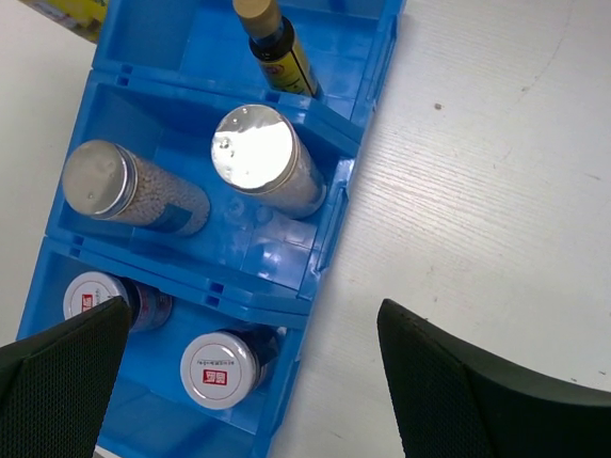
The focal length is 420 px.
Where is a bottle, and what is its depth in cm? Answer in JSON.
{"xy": [273, 40], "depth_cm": 30.8}
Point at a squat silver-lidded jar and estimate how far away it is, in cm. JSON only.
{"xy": [261, 158], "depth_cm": 27.3}
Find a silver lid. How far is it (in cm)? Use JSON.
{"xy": [100, 174], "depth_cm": 30.5}
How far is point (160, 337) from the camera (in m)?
0.453
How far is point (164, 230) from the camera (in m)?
0.395
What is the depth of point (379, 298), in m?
0.396
